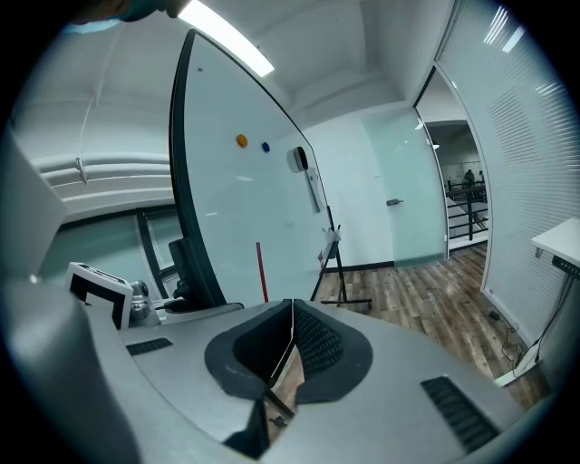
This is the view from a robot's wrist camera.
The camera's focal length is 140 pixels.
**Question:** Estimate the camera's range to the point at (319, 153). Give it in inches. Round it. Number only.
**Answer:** 80

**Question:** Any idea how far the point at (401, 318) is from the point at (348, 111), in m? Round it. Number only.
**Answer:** 2.90

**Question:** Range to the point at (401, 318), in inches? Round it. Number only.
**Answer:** 38

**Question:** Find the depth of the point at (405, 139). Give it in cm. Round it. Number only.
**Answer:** 137

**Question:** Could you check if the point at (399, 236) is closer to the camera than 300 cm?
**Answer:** Yes

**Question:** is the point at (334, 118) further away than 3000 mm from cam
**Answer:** No

